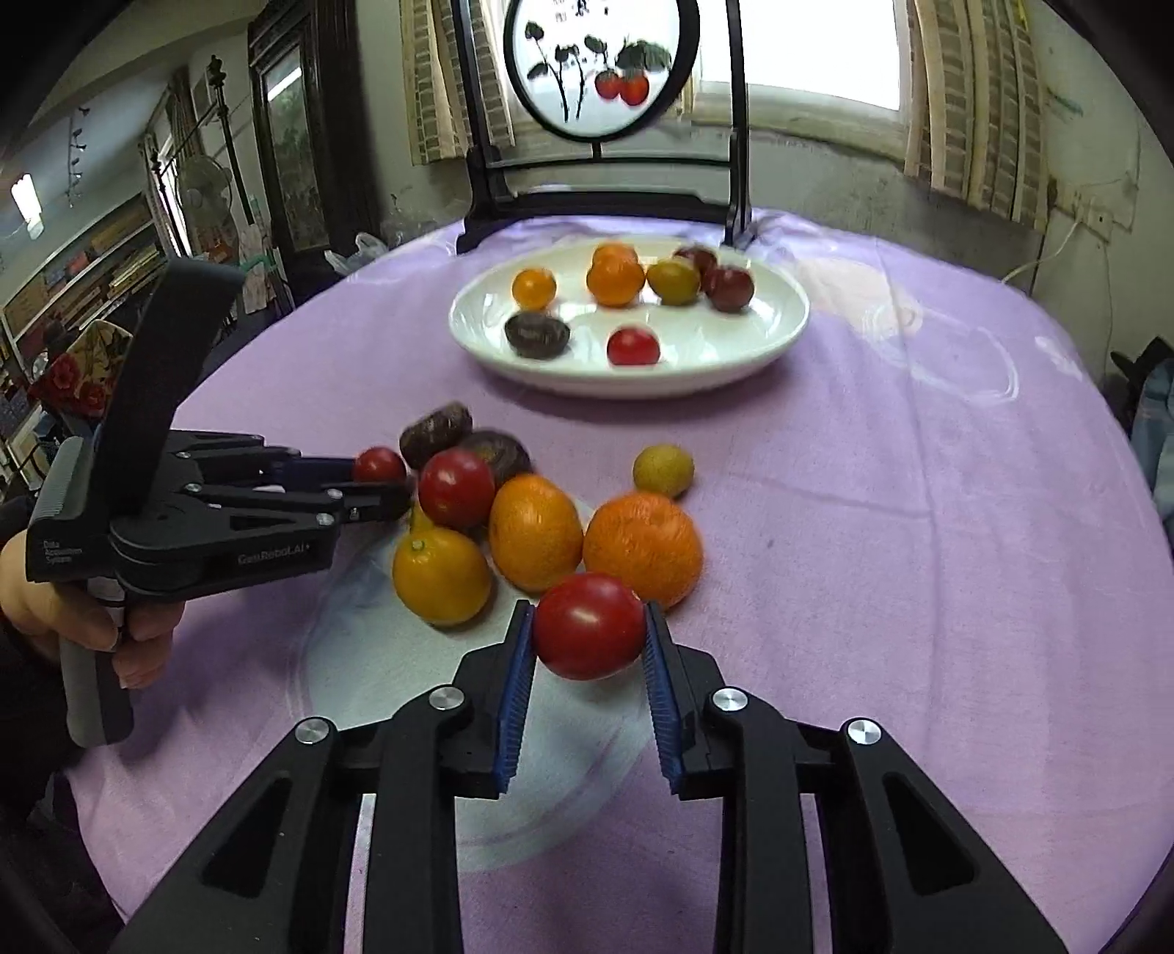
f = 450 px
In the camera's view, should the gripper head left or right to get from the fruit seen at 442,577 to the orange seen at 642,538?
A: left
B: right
B
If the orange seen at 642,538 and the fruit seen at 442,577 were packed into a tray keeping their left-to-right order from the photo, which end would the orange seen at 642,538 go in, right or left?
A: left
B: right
B
